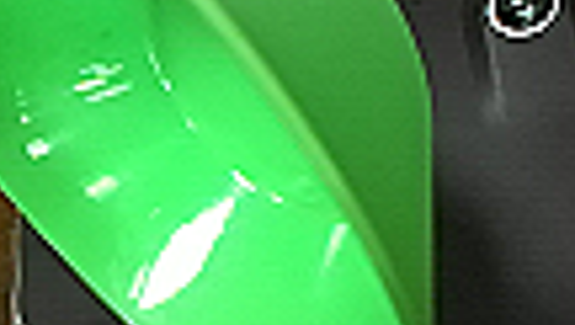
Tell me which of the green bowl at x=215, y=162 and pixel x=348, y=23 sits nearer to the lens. Closer: pixel x=348, y=23
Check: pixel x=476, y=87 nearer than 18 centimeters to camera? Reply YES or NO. NO
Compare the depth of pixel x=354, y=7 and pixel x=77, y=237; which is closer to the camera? Pixel x=354, y=7, I think.
